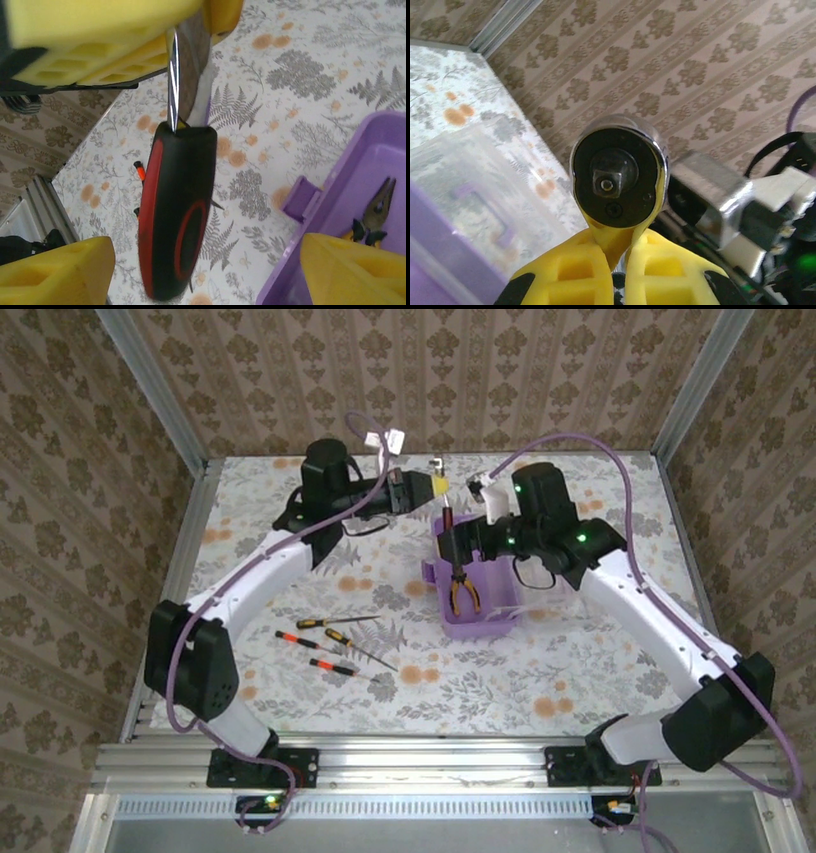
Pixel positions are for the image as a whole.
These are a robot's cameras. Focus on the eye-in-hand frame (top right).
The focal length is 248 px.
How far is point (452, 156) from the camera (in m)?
0.437
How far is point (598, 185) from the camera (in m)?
0.062
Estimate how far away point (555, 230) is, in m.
0.553
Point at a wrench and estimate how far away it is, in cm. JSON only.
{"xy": [619, 167], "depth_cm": 6.1}
